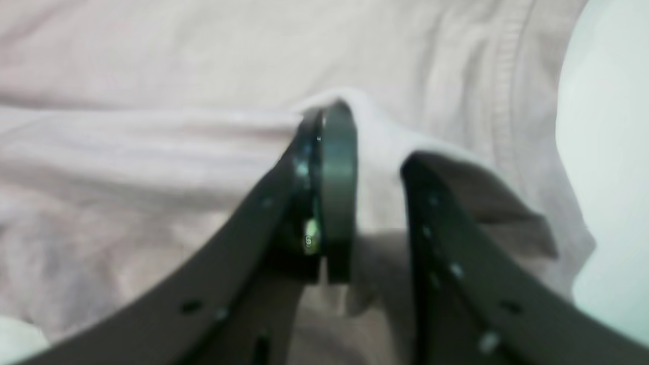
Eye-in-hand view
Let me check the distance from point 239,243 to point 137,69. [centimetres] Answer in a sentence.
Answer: My estimate is 13.5 cm.
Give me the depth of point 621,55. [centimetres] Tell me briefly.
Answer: Maybe 16.8 cm.
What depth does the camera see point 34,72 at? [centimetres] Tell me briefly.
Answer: Roughly 18.4 cm.
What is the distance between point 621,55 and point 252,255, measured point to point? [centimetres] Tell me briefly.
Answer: Estimated: 18.9 cm.
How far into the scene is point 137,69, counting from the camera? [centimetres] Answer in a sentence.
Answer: Its depth is about 18.1 cm.
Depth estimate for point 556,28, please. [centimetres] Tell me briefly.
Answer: Roughly 16.4 cm.
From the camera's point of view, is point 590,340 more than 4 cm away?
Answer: Yes
